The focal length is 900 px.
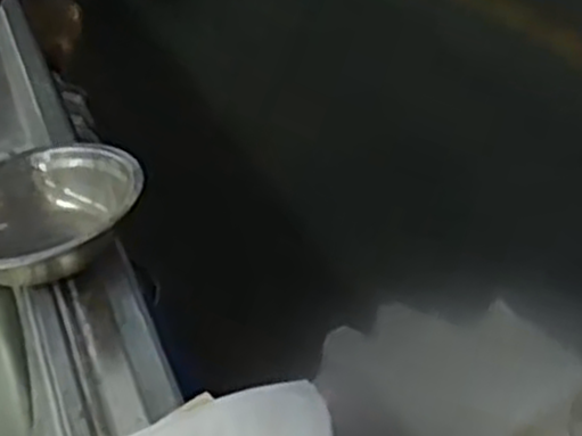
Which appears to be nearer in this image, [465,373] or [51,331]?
[51,331]

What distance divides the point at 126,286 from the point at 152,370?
93mm

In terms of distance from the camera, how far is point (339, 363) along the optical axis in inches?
42.48

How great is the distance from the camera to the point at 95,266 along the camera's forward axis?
2.247 ft

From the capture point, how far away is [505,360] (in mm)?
1075

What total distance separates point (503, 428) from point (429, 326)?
15.1 centimetres

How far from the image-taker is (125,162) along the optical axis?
0.73 metres

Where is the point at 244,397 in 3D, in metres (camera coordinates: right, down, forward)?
(-0.028, 0.106, 0.532)

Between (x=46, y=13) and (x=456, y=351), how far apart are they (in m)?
1.28

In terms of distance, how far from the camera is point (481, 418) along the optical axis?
3.542 ft

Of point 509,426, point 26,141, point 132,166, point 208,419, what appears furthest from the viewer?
point 509,426

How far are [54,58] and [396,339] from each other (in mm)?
1157

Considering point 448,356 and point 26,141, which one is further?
point 448,356

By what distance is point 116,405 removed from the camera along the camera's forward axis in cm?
57.3

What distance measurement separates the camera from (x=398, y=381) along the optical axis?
1081 mm

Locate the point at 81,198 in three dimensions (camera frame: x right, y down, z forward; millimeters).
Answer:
(-172, -16, 740)

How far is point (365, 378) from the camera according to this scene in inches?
42.60

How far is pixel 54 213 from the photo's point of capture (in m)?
0.73

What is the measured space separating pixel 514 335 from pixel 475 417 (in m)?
0.11

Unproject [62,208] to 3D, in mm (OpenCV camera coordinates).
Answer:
(-188, -7, 738)

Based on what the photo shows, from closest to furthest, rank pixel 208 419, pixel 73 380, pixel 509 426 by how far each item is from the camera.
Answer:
1. pixel 208 419
2. pixel 73 380
3. pixel 509 426

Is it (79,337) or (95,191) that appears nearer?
(79,337)

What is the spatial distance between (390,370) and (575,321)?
1.08m
